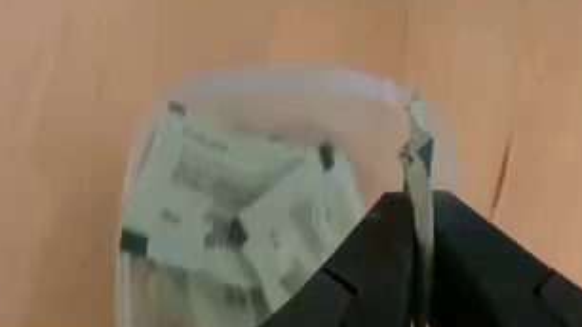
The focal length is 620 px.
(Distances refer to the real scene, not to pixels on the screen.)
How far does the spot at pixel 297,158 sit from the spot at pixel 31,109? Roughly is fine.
Approximately 8 cm
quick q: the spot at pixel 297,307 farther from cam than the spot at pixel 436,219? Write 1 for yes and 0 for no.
0
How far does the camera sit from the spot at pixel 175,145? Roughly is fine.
Approximately 14 cm
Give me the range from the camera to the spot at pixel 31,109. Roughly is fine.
Approximately 18 cm
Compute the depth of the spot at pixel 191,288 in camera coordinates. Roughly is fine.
Approximately 14 cm
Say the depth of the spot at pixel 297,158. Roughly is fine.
Approximately 15 cm
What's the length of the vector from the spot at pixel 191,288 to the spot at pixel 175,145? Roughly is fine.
Approximately 3 cm
